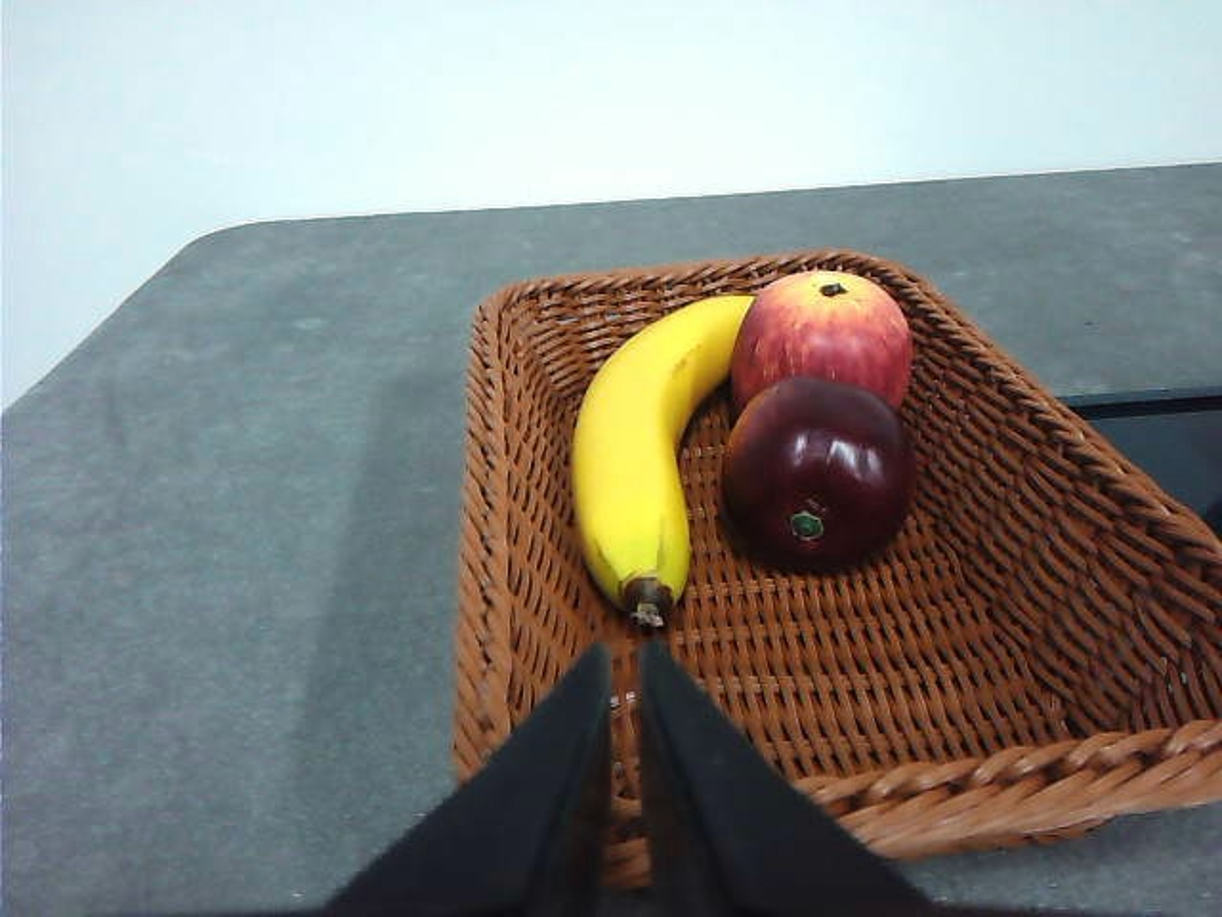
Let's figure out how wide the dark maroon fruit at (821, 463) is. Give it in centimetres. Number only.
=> 6.0
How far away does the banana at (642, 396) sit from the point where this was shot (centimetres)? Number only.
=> 32.3
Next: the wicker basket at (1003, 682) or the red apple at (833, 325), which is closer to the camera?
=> wicker basket
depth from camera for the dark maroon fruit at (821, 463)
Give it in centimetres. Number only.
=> 27.0
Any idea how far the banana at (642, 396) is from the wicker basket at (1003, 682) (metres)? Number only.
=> 0.153
